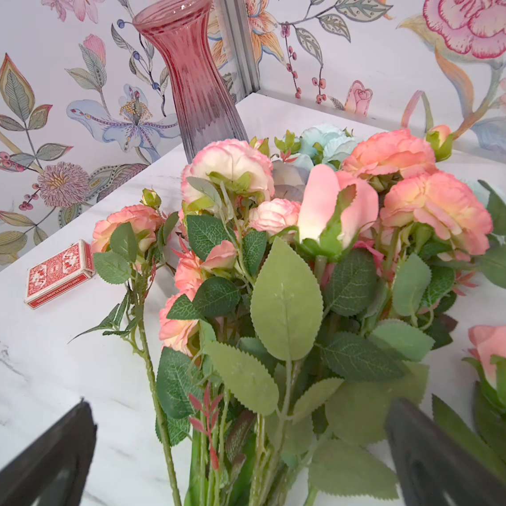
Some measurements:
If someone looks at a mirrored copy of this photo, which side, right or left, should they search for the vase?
Right.
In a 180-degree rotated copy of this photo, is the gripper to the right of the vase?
No.
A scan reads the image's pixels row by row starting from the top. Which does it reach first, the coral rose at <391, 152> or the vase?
The vase.
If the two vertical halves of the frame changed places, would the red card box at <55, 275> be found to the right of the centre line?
Yes.
